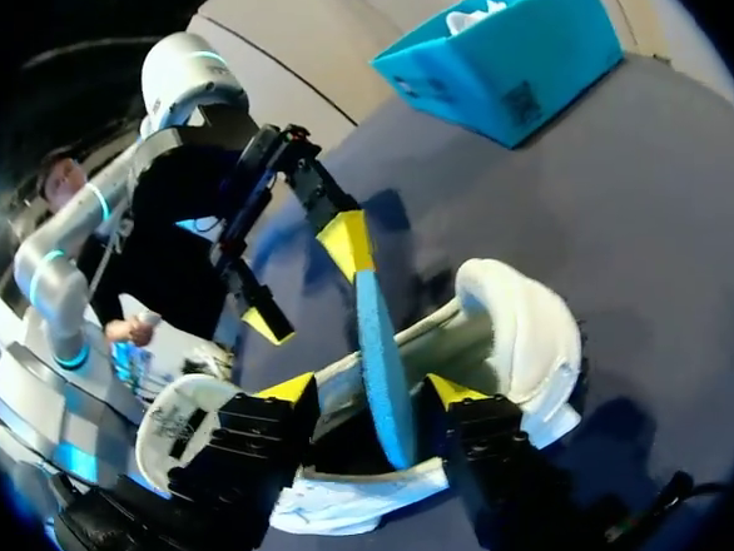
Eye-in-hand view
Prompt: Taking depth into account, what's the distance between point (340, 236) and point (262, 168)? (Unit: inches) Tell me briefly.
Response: ~3.0 inches

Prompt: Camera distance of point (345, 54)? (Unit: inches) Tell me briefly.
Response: Maybe 44.2 inches.

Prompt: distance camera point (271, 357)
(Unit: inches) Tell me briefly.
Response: Looks like 15.6 inches.

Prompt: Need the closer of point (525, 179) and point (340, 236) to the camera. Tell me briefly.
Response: Point (340, 236) is closer to the camera.

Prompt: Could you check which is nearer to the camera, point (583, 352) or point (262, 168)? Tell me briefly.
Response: It looks like point (583, 352) is nearer.

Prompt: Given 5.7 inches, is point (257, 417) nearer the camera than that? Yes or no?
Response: yes

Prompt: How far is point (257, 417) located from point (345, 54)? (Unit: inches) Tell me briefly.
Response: It comes to 66.7 inches.

